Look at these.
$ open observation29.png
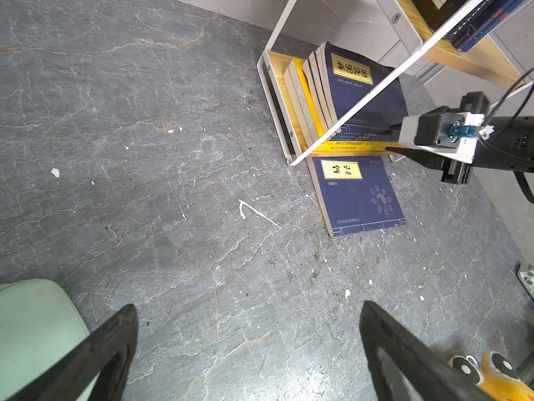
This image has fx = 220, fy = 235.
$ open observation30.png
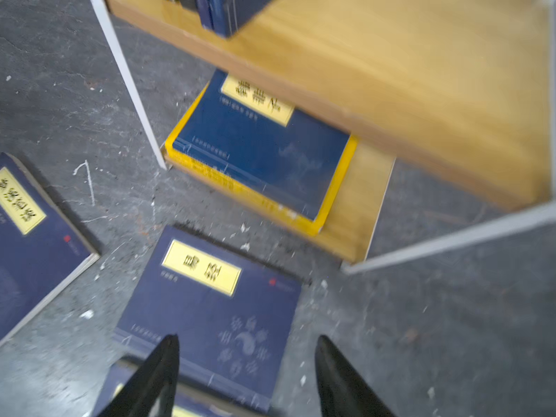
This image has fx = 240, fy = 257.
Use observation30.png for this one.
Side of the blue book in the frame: left.
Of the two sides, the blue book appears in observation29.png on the right.
